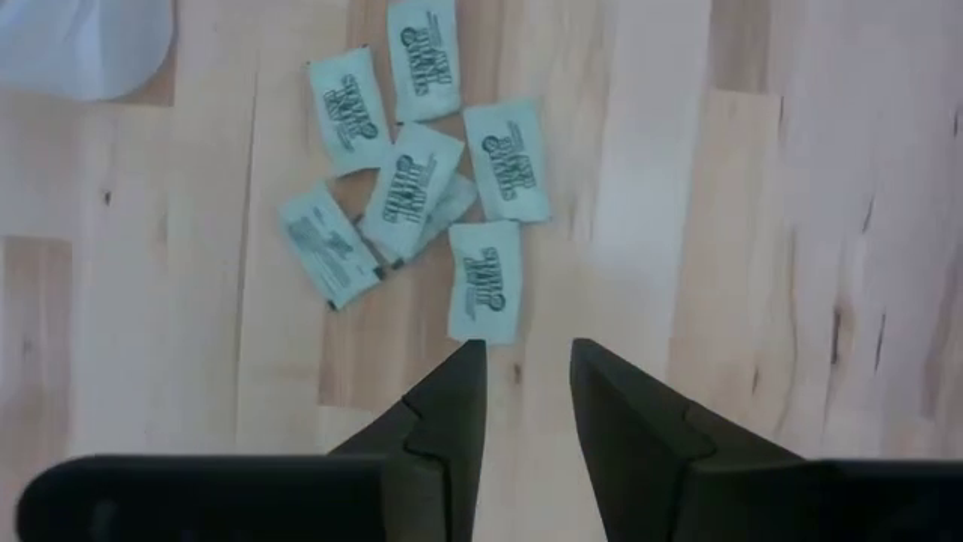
In your own frame, how far and which ways do you need to move to touch the green-and-white Stevia packet near (423, 24) in millimetres?
left by 40 mm, up by 86 mm, forward by 174 mm
What's the depth of the green packet near (506, 145) in this frame in millimetres?
243 mm
Should the arm shift up or down, in the image from its camera, to be aimed at the green packet near (506, 145)?
up
